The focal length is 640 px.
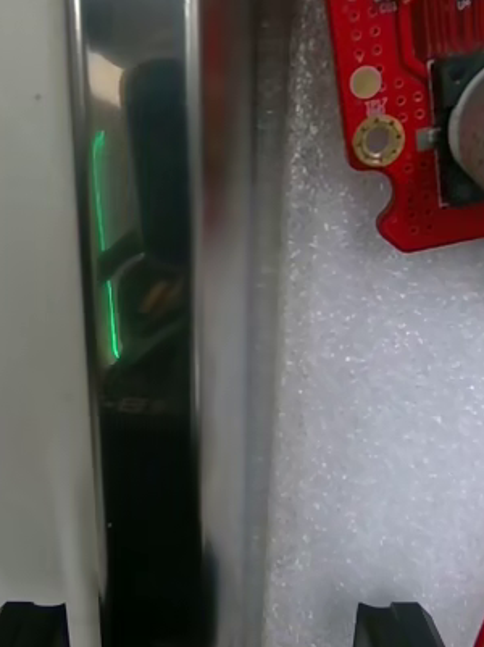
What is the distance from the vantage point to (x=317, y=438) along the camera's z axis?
93 millimetres

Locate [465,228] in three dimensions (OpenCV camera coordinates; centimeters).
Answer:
(2.7, -1.2, 7.8)

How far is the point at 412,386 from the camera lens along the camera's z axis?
90 millimetres

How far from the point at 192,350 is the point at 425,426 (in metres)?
0.046

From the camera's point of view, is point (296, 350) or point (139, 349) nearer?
point (139, 349)

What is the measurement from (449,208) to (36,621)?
8.1 centimetres

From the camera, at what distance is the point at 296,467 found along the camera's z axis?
94 millimetres

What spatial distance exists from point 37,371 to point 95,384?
3.7 cm

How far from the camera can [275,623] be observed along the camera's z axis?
0.103m

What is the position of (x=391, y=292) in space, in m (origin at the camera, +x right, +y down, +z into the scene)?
(0.020, -0.004, 0.086)

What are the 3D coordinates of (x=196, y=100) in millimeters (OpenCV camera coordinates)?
(-4, -19, 53)

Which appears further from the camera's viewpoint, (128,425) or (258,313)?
(258,313)

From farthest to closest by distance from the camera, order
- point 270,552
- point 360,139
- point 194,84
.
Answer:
point 270,552
point 360,139
point 194,84

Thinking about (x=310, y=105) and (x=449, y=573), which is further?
(x=449, y=573)

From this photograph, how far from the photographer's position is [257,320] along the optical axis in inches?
3.41

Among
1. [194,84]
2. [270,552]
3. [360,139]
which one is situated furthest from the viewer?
[270,552]

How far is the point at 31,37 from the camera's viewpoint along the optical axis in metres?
0.079

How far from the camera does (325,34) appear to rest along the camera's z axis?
7.5 cm

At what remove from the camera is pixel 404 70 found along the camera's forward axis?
0.229 feet

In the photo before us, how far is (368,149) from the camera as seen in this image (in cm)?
7.4

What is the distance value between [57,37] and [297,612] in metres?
0.092

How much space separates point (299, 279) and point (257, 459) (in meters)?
0.028
